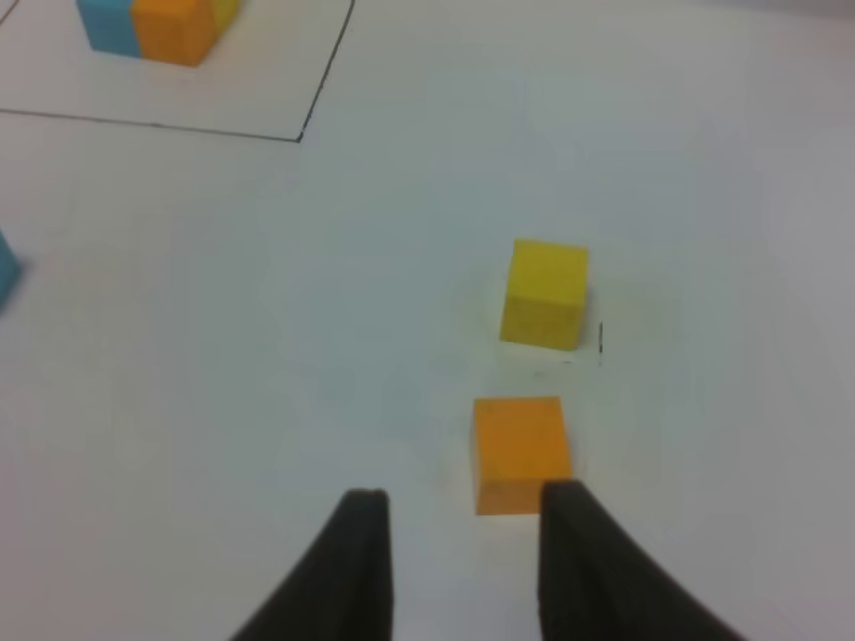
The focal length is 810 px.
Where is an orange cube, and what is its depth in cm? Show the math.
Location: (523, 452)
Opposite edges: (520, 398), (524, 513)
Apparent size = √((524 − 520)² + (513 − 398)²) = 115 px
Actual size ≈ 5.3 cm
Distance = focal length × actual size / apparent size = 810 × 5.3 / 115 = 37.3 cm
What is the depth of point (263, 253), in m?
0.479
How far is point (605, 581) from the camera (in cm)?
8.8
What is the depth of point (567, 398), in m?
0.422
